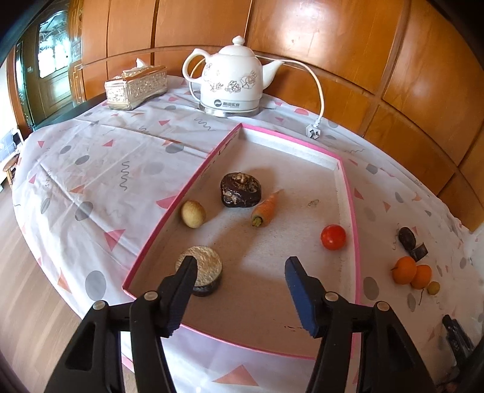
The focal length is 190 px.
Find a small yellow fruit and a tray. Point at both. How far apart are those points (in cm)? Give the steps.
Small yellow fruit: pixel (194, 214), depth: about 16.7 cm
Tray: pixel (251, 311), depth: about 13.9 cm
Offset in the image plane: about 9.6 cm
Depth offset = 16.7 - 13.9 = 2.8 cm
Straight-line distance = sqrt(offset in the image plane^2 + depth offset^2) = sqrt(9.6^2 + 2.8^2) = 10.0 cm
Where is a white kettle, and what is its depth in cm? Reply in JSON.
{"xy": [232, 81], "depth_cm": 31.4}
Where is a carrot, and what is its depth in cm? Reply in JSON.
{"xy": [264, 210], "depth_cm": 18.4}
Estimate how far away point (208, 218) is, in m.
0.192
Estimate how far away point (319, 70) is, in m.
0.345
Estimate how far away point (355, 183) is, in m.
0.294
